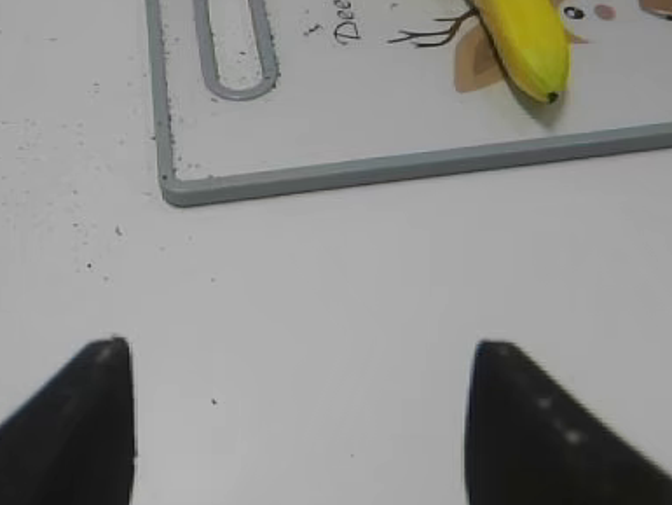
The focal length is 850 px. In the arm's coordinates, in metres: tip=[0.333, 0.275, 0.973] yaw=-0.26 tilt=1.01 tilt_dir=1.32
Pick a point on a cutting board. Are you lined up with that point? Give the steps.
Cutting board: pixel (299, 158)
Spot straight below the gripper: below the picture
Error right in the picture ≈ 0.000 m
Error up in the picture ≈ 0.217 m
Picture right, in the arm's axes = (cos(yaw), sin(yaw)) = (cos(-0.26), sin(-0.26)) = (0.966, -0.257)
Picture up, in the arm's axes = (-sin(yaw), cos(yaw)) = (0.257, 0.966)
Move = error right × picture right + error up × picture up = 0.000 × (0.966, -0.257) + 0.217 × (0.257, 0.966) = (0.056, 0.210) m
Target = tip + move = (0.333, 0.275) + (0.056, 0.210) = (0.389, 0.485) m
Length of the move = √(0.056² + 0.210²) = 0.217 m
Lined up (within 0.02 m)? 0.217 ≥ 0.02, so no
